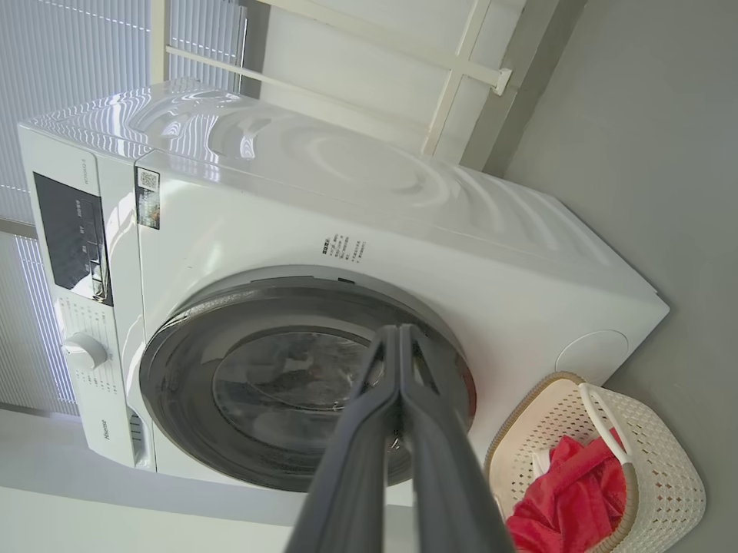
[request] Where along the depth axis is point (x=248, y=285), counting from the camera? (in centimeters) Reply in plain English.
[reply] The depth is 42.7 cm.
[request] Give me the depth of point (x=373, y=246). (in centimeters) Reply in plain English.
[reply] Point (x=373, y=246) sits about 42.8 cm away.
[request] please estimate depth for point (x=581, y=352)
(in centimeters) Reply in plain English.
[reply] Depth: 50.2 cm.
[request] What depth would a depth sensor at the camera report for point (x=645, y=471)? (in centimeters) Reply in plain English.
[reply] 35.1 cm.
[request] Is point (x=683, y=114) less than 23 cm from the camera? Yes or no?
[reply] no
